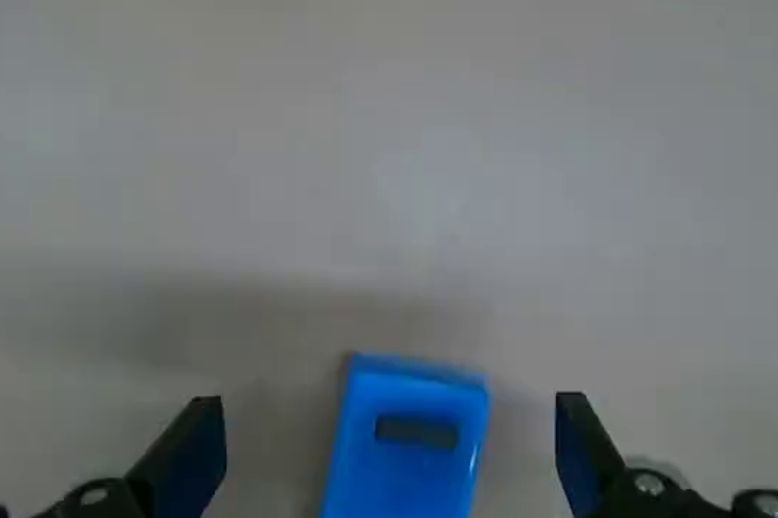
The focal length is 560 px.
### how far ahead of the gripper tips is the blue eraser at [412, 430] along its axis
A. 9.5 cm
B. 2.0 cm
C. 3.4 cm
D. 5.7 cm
C

